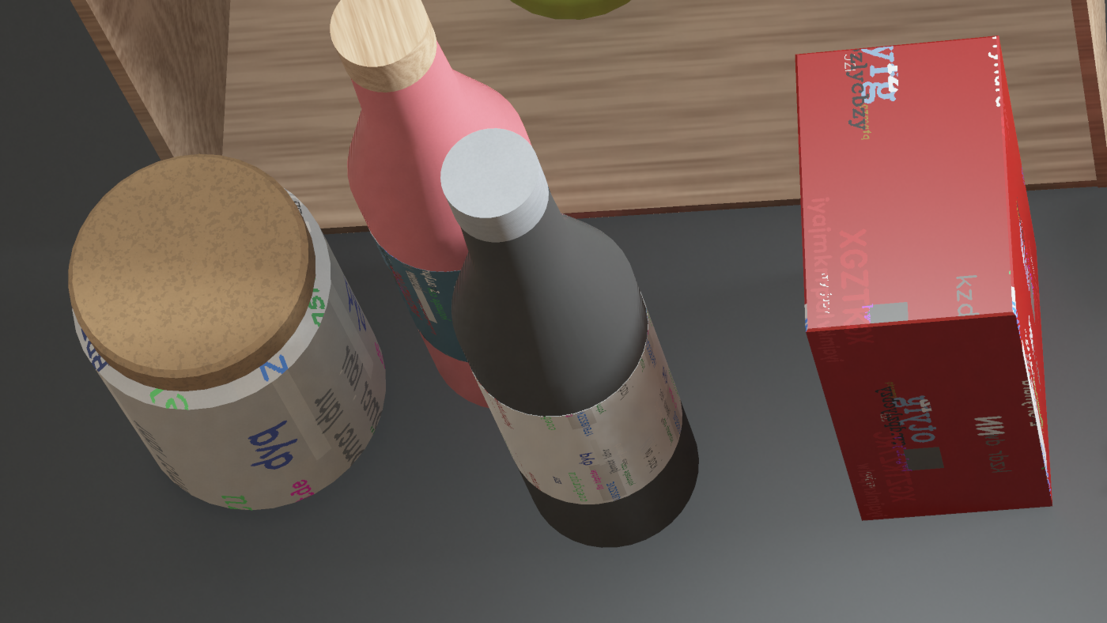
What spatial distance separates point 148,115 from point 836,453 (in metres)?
0.262

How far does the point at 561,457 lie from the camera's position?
1.455 m

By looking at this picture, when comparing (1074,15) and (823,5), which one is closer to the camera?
(1074,15)

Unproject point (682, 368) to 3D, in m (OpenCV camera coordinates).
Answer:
(0.045, 0.020, 1.551)

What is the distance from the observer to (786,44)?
1591 millimetres

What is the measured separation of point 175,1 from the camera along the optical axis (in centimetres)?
155.6

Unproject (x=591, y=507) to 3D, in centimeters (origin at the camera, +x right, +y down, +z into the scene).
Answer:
(1.3, 6.6, 149.5)

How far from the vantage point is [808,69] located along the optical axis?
4.629 ft

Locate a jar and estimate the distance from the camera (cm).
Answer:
(226,331), 145.8 cm

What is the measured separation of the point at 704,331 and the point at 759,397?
0.033 m

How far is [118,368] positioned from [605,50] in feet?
0.786

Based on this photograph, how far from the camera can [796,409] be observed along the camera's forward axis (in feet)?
5.042

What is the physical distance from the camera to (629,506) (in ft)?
4.915

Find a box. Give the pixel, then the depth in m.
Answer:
(923, 277), 1.374 m

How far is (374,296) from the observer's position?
1583 mm

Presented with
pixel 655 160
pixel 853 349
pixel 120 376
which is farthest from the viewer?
pixel 655 160

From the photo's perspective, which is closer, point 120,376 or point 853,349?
point 853,349

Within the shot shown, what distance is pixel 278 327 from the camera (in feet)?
4.779

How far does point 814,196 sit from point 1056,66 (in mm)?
207
